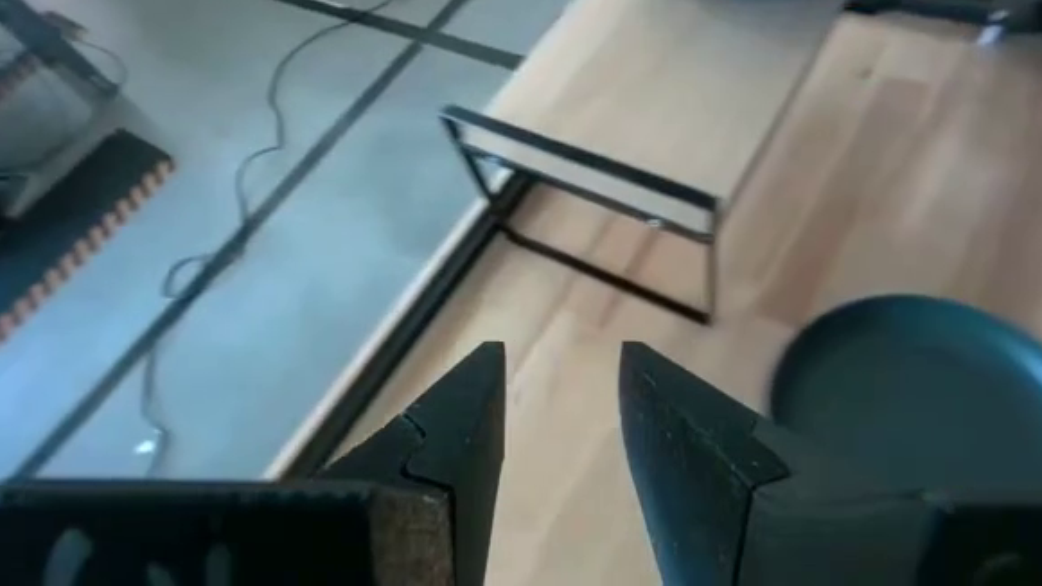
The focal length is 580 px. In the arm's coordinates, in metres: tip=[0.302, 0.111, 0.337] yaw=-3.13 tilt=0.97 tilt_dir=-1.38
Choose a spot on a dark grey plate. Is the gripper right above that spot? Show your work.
Dark grey plate: at (918, 387)
Spot straight below the gripper: (664, 581)
Offset right in the picture ~ 0.190 m
Offset up in the picture ~ 0.115 m
Picture right, in the arm's axes = (cos(yaw), sin(yaw)) = (cos(-3.13), sin(-3.13)) = (-1.000, -0.012)
Picture up, in the arm's axes = (-sin(yaw), cos(yaw)) = (0.012, -1.000)
Move = offset right * picture right + offset up * picture up = 0.190 * (-1.000, -0.012) + 0.115 * (0.012, -1.000) = (-0.189, -0.117) m
New position = tip + move = (0.302, 0.111) + (-0.189, -0.117) = (0.113, -0.006) m
Distance to move = sqrt((-0.189)**2 + (-0.117)**2) = 0.222 m
Lined up (within 0.02 m)? 0.222 >= 0.02, so no
